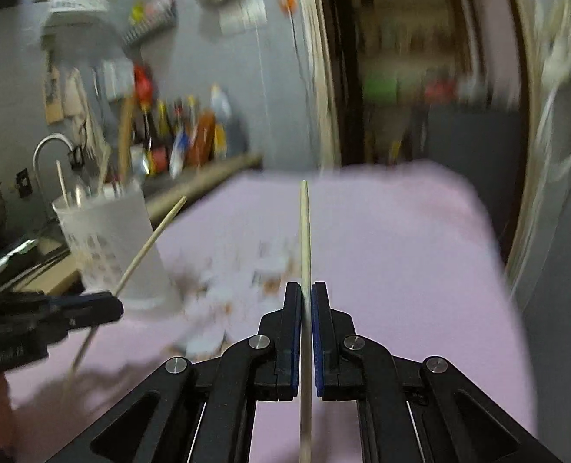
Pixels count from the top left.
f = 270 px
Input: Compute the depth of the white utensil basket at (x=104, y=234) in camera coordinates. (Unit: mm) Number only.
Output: 202
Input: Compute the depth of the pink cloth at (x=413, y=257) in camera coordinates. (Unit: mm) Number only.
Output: 262
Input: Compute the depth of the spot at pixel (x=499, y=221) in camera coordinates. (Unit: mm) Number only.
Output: 972
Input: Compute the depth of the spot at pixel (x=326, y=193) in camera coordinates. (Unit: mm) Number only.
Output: 451
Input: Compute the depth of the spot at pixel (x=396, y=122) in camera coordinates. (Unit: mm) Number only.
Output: 1805
